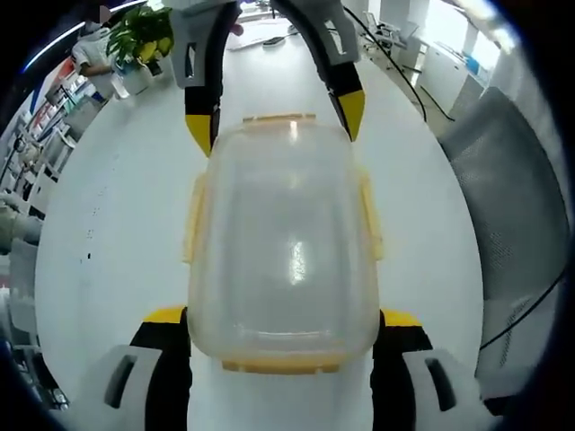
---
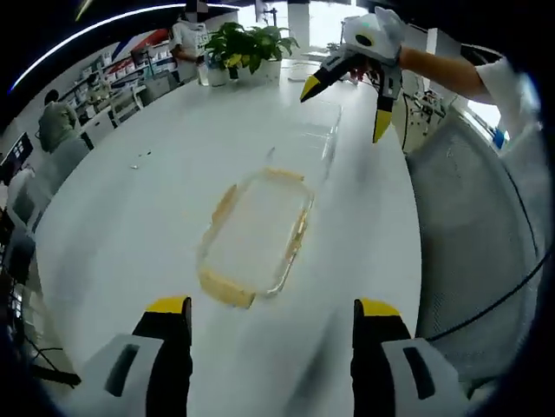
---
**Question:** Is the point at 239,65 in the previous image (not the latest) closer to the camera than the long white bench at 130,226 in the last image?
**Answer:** No.

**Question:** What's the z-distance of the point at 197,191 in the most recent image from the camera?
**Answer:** 11 inches.

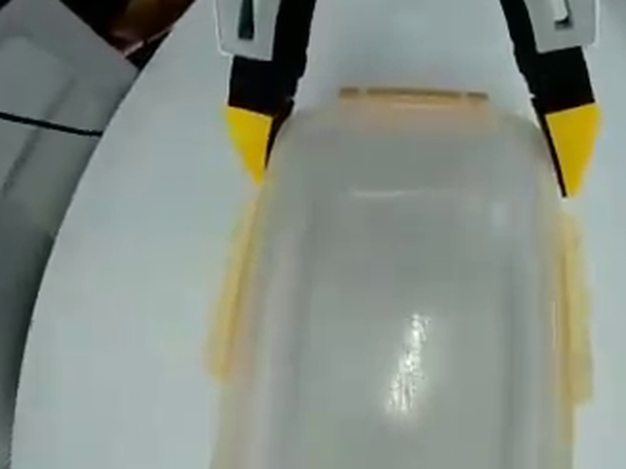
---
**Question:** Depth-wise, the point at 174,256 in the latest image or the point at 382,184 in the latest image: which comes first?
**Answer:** The point at 382,184 in the latest image.

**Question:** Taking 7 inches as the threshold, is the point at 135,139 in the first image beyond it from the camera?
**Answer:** Yes.

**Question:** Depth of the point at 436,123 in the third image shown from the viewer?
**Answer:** 6 inches.

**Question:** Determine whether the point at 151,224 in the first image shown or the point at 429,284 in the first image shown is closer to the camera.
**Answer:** The point at 429,284 in the first image shown.

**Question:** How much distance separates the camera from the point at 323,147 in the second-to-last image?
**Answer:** 13 inches.

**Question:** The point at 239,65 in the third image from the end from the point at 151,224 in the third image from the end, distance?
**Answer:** 18 inches.

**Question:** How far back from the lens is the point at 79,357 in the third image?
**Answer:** 9 inches.

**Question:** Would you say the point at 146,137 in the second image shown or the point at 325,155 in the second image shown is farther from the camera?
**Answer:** The point at 146,137 in the second image shown.

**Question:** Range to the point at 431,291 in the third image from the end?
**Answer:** 6 inches.

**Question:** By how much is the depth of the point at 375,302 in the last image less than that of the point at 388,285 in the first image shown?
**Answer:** 1 inch.

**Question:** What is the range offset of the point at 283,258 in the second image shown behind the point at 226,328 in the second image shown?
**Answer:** 2 inches.

